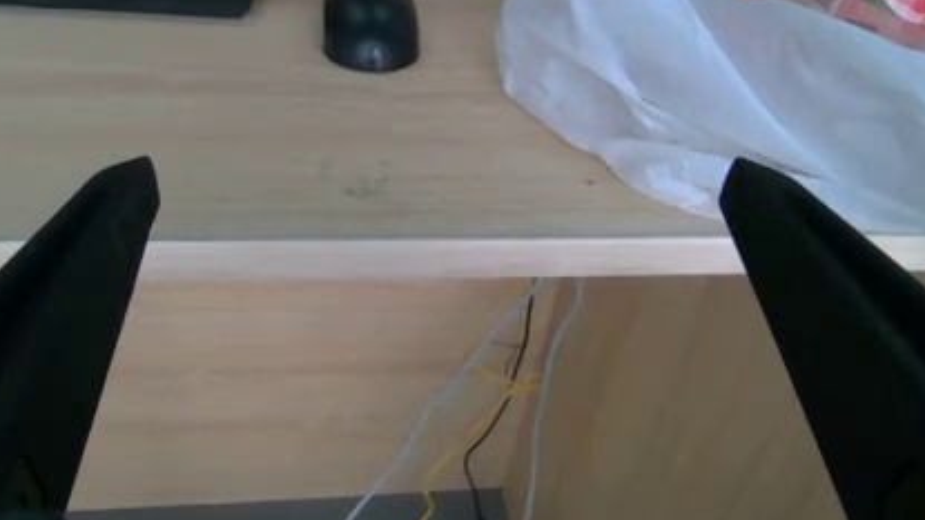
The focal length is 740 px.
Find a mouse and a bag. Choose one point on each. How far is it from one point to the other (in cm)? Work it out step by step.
Mouse: at (371, 7), depth ~ 38.0 cm
Bag: at (683, 74), depth ~ 29.3 cm
Offset in the image plane ~ 13.6 cm
Depth offset = 38.0 - 29.3 = 8.7 cm
Total distance = sqrt(offset in the image plane**2 + depth offset**2) = sqrt(13.6**2 + 8.7**2) = 16.1 cm
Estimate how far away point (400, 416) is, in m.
1.082
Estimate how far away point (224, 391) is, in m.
1.015
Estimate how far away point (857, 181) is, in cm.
26.3
